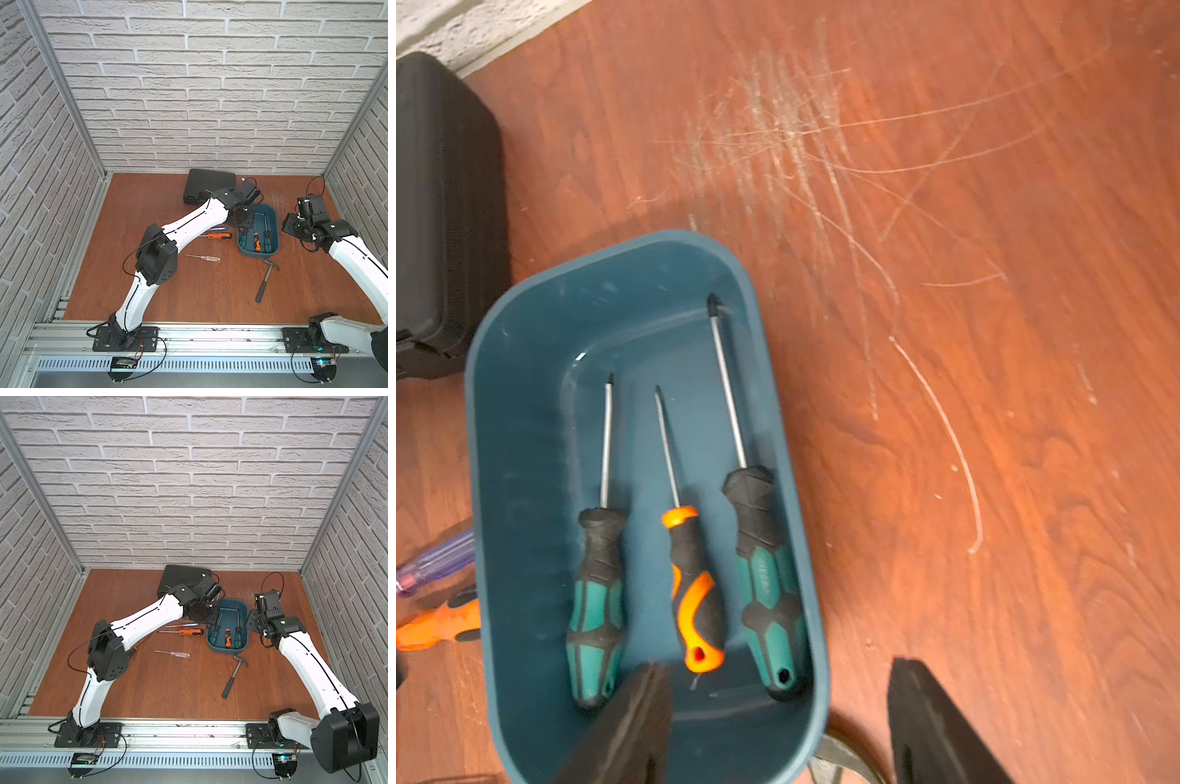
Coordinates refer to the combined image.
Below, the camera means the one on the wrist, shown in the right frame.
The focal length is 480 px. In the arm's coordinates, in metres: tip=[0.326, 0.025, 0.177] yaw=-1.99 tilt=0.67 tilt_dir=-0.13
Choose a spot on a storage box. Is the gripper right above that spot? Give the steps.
Storage box: pixel (477, 444)
Going straight down, the gripper lands at: (858, 582)
Error right in the picture ~ -0.193 m
Error up in the picture ~ 0.064 m
Picture right, in the arm's axes = (cos(yaw), sin(yaw)) = (cos(-1.99), sin(-1.99)) = (-0.407, -0.913)
Picture up, in the arm's axes = (-sin(yaw), cos(yaw)) = (0.913, -0.407)
Move = error right * picture right + error up * picture up = -0.193 * (-0.407, -0.913) + 0.064 * (0.913, -0.407) = (0.137, 0.150) m
Goal = tip + move = (0.326, 0.025) + (0.137, 0.150) = (0.463, 0.175) m
Distance to move = sqrt(0.137**2 + 0.150**2) = 0.203 m
Lined up (within 0.02 m)? 0.203 >= 0.02, so no
